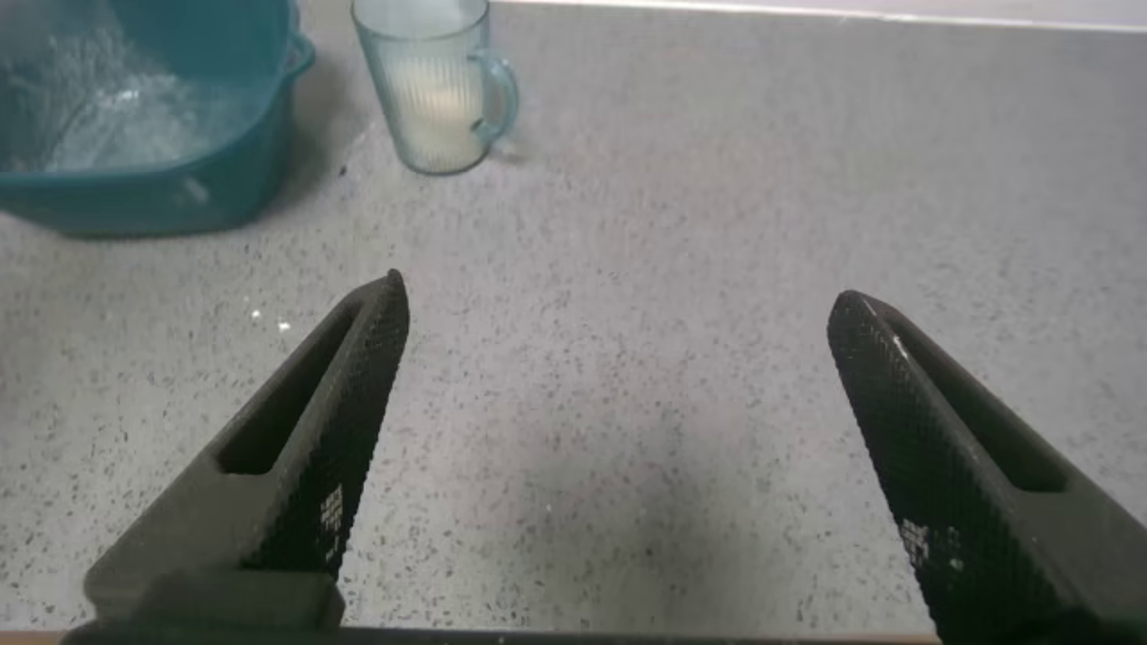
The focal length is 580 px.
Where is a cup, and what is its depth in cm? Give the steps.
Position in the image: (431, 81)
Edge pixels: (378, 96), (500, 55)
Size in pixels = sqrt((500 - 378)^2 + (96 - 55)^2) = 129 px
True size ≈ 8.5 cm
Distance from the camera = focal length * true size / size in pixels = 580 * 8.5 / 129 = 38.2 cm
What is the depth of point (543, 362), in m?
0.344
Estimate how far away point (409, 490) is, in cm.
29.8
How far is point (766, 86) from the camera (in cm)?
50.9
